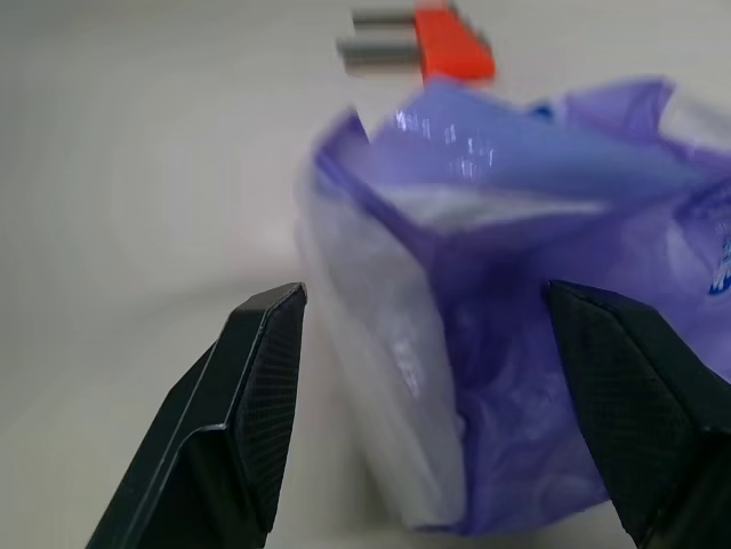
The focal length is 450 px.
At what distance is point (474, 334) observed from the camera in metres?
0.098

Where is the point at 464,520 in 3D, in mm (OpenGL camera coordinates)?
(21, -50, -91)

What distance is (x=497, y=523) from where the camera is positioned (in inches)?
3.58

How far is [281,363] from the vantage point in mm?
80

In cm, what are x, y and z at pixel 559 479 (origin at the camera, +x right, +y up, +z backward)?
(4.2, -4.4, -9.5)

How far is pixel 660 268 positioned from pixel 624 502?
2.40 inches

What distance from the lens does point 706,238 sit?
11.1 centimetres

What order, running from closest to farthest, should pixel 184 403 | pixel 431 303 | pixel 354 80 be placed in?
pixel 184 403 → pixel 431 303 → pixel 354 80

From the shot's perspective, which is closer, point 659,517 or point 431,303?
point 659,517

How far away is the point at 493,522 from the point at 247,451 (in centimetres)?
5.7

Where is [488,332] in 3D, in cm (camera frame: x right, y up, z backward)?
(2.8, -1.3, -9.8)

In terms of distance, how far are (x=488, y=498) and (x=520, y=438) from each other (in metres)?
0.014

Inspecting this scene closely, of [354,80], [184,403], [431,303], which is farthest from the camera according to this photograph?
[354,80]

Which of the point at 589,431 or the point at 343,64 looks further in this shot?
the point at 343,64

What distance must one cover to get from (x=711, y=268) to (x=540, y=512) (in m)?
0.073

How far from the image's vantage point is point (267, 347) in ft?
0.239

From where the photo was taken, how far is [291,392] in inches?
3.31

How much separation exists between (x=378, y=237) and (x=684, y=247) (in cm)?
7.7

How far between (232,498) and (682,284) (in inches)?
4.35

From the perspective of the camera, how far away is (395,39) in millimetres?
206

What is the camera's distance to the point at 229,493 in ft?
0.202

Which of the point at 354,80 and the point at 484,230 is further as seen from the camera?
the point at 354,80

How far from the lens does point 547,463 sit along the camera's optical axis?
94 mm
